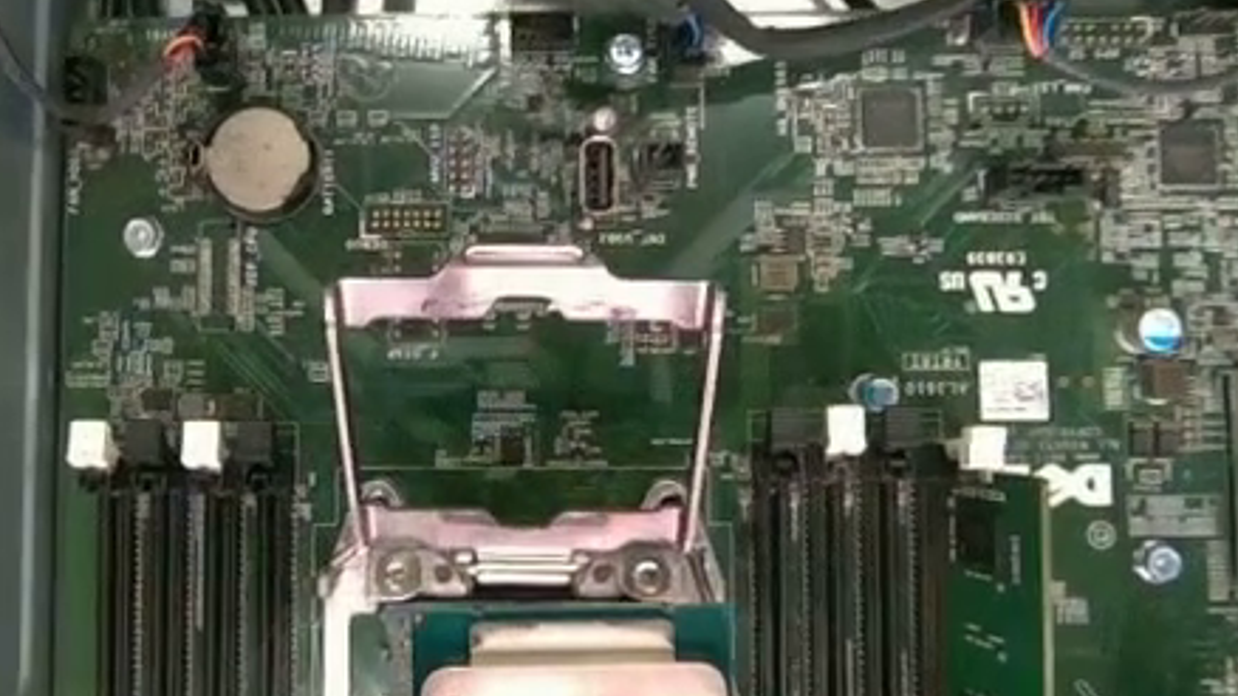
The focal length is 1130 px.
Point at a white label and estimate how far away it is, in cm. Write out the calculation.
Location: (1010, 386)
Edge pixels: (979, 390), (1050, 390)
Size in pixels = 1050 − 979 = 71 px
Real size ≈ 1.4 cm
Distance from the camera = focal length × real size ÷ size in pixels = 1130 × 1.4 ÷ 71 = 22.3 cm
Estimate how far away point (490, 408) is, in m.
0.216
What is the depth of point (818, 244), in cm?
21.7
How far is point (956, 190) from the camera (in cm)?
21.7
